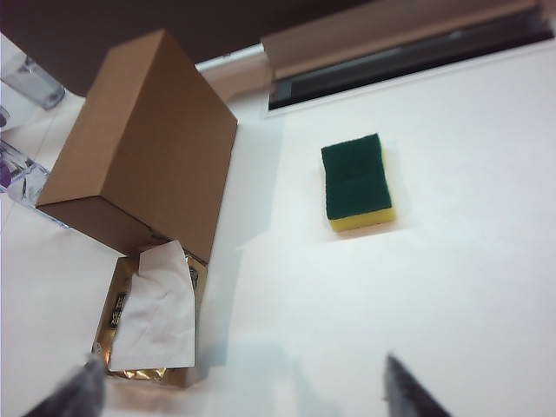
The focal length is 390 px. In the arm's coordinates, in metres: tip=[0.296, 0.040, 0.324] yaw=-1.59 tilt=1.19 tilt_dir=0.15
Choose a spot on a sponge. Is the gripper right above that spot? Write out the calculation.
Sponge: at (358, 195)
Spot straight below the gripper: below the picture
Gap right in the picture ≈ -0.017 m
Gap up in the picture ≈ 0.229 m
Picture right, in the arm's axes = (cos(yaw), sin(yaw)) = (cos(-1.59), sin(-1.59)) = (-0.019, -1.000)
Picture up, in the arm's axes = (-sin(yaw), cos(yaw)) = (1.000, -0.019)
Move = gap right × picture right + gap up × picture up = -0.017 × (-0.019, -1.000) + 0.229 × (1.000, -0.019) = (0.229, 0.013) m
Goal = tip + move = (0.296, 0.040) + (0.229, 0.013) = (0.525, 0.053) m
Length of the move = √(0.229² + 0.013²) = 0.229 m
Lined up (within 0.02 m)? 0.229 ≥ 0.02, so no
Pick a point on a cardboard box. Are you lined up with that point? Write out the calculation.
Cardboard box: at (135, 182)
Spot straight below the gripper: below the picture
Gap right in the picture ≈ -0.214 m
Gap up in the picture ≈ 0.218 m
Picture right, in the arm's axes = (cos(yaw), sin(yaw)) = (cos(-1.59), sin(-1.59)) = (-0.019, -1.000)
Picture up, in the arm's axes = (-sin(yaw), cos(yaw)) = (1.000, -0.019)
Move = gap right × picture right + gap up × picture up = -0.214 × (-0.019, -1.000) + 0.218 × (1.000, -0.019) = (0.222, 0.210) m
Goal = tip + move = (0.296, 0.040) + (0.222, 0.210) = (0.518, 0.250) m
Length of the move = √(0.222² + 0.210²) = 0.306 m
Lined up (within 0.02 m)? 0.306 ≥ 0.02, so no
